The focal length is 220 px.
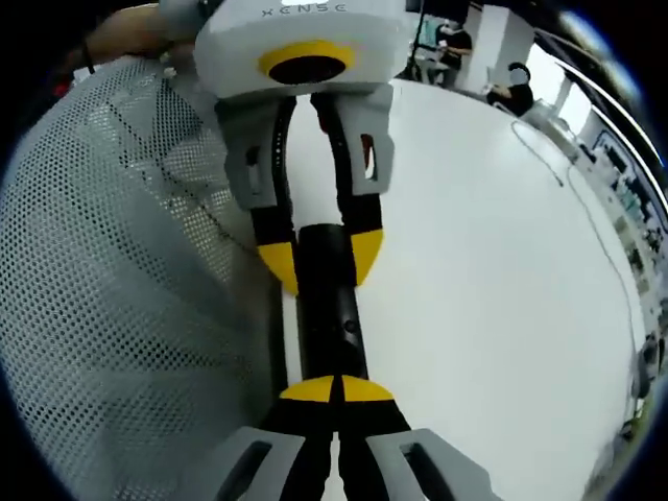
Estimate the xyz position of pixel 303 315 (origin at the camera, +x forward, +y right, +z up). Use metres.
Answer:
(0.152, -0.022, -0.033)

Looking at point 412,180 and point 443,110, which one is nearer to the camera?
point 412,180

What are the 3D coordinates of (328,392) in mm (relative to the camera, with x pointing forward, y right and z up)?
(86, -3, -54)

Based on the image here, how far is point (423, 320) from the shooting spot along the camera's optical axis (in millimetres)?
156

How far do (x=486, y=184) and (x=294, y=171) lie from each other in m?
0.26

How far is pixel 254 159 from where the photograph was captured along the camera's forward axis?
0.10 m

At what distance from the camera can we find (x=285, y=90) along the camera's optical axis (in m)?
0.07

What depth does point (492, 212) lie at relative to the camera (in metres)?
0.21

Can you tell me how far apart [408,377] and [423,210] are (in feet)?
0.52

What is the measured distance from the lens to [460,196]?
22.1cm

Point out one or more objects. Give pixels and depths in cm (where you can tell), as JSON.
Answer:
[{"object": "thin cable", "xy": [561, 182]}, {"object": "remote", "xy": [332, 323], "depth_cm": 14.5}, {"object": "table", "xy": [491, 262], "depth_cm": 18.1}]

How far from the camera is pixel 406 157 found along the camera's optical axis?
0.25 metres

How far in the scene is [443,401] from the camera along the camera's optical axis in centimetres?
12.7

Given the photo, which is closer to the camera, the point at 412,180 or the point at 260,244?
the point at 260,244

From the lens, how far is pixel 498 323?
15.3 cm

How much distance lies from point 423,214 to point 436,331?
115 millimetres

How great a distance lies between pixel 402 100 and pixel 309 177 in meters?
0.35

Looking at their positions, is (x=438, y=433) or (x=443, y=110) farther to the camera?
(x=443, y=110)
